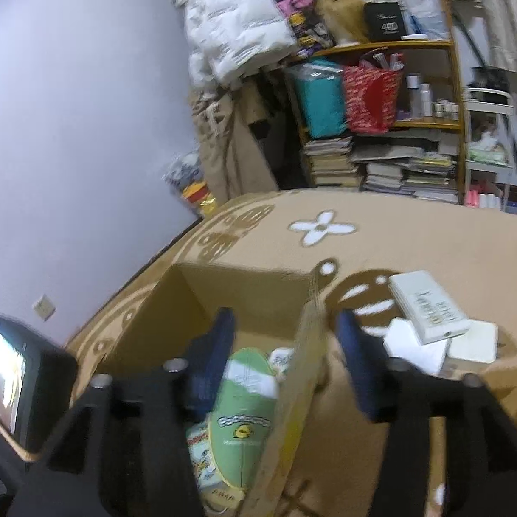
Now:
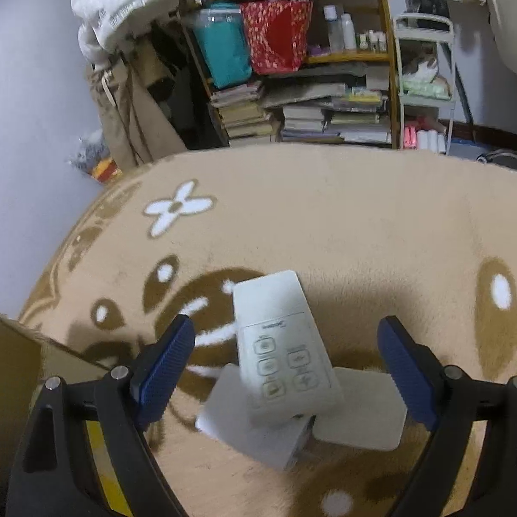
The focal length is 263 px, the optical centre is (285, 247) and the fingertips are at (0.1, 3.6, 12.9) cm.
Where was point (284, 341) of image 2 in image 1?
[433, 299]
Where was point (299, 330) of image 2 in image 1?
[440, 295]
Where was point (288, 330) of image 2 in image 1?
[434, 295]
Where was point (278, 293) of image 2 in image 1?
[421, 279]
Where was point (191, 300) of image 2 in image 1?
[355, 285]
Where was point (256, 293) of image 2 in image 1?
[407, 279]
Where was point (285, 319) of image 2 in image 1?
[430, 290]
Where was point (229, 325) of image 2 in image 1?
[387, 300]
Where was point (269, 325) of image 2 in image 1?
[422, 294]
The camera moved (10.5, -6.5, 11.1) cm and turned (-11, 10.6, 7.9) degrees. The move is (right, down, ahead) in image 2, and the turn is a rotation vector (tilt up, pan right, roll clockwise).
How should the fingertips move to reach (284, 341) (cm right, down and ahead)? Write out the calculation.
Match in image 1: (433, 299)
Lens distortion: noticeable, but triangulation still works here
With the camera's turn undone = (433, 299) rotated by (11, -10.6, -7.9) degrees = (375, 230)
Parallax in y = 230 - 341 = -111 px
Pixels from centre = 230 - 247 = -17 px
Depth = (focal length * move down - pixels from centre * move ahead) / parallax = (263 * (-6.5) - (-17) * 11.1) / (-111) = (-1709.5 - (-188.7)) / (-111) = -1520.8 / (-111) = 13.7 cm
Right of the camera: about 0.0 cm
Down from the camera: about 5.1 cm
Offset = (right, down, depth) - fingertips = (0.0, 5.1, 13.7) - (0.1, 3.6, 12.9) = (-0.1, 1.5, 0.8) cm
Between the fingers? maybe
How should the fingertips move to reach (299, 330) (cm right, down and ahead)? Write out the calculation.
Match in image 1: (440, 295)
Lens distortion: noticeable, but triangulation still works here
With the camera's turn undone = (440, 295) rotated by (11, -10.6, -7.9) degrees = (381, 226)
Parallax in y = 226 - 330 = -104 px
Pixels from centre = 226 - 247 = -21 px
Depth = (focal length * move down - pixels from centre * move ahead) / parallax = (263 * (-6.5) - (-21) * 11.1) / (-104) = (-1709.5 - (-233.1)) / (-104) = -1476.4 / (-104) = 14.2 cm
Right of the camera = (x - centre x) * depth / focal length = (299 - 285) * 14.2 / 263 = 0.8 cm
Down from the camera = (y - centre y) * depth / focal length = (330 - 247) * 14.2 / 263 = 4.5 cm
Offset = (right, down, depth) - fingertips = (0.8, 4.5, 14.2) - (0.1, 3.6, 12.9) = (0.7, 0.9, 1.3) cm
Between the fingers? maybe
